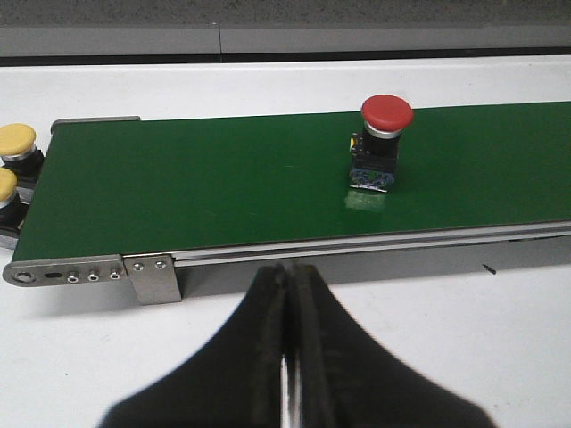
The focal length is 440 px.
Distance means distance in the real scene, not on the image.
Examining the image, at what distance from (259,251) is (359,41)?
0.400 metres

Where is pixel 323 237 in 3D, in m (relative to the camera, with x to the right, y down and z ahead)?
(0.028, 0.032, 0.335)

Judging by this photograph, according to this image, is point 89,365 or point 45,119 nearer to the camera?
point 89,365

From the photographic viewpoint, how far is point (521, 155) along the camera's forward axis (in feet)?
1.341

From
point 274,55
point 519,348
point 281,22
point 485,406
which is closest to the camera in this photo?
point 485,406

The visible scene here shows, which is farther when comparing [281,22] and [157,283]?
[281,22]

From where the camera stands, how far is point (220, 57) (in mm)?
617

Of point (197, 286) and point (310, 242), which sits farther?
point (197, 286)

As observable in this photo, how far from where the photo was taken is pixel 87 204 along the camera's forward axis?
344 mm

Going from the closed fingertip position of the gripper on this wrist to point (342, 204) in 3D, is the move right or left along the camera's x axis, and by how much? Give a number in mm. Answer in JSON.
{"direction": "right", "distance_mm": 46}

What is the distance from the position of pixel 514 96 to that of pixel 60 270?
572 mm

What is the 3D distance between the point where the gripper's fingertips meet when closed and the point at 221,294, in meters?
0.273

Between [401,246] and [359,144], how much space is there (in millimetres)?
89

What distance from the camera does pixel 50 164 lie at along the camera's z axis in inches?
14.57

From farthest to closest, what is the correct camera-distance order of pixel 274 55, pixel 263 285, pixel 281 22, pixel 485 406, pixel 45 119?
pixel 274 55 → pixel 281 22 → pixel 45 119 → pixel 485 406 → pixel 263 285

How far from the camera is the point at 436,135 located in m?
0.422

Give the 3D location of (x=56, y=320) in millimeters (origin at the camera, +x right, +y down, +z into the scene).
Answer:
(-183, 100, 355)

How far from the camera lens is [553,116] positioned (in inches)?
17.80

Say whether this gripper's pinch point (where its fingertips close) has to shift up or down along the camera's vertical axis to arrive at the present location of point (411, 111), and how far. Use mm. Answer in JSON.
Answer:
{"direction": "up", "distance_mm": 94}

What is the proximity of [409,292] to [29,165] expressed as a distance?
1.159ft

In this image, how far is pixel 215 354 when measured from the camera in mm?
69

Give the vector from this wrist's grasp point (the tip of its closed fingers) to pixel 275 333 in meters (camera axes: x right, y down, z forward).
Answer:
(-0.002, -0.009, -0.039)

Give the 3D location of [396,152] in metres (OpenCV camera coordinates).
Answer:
(0.086, -0.034, 0.342)

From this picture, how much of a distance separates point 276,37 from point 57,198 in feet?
1.207

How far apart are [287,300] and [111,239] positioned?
0.263m

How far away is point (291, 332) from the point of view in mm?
100

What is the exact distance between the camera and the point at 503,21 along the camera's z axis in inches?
23.51
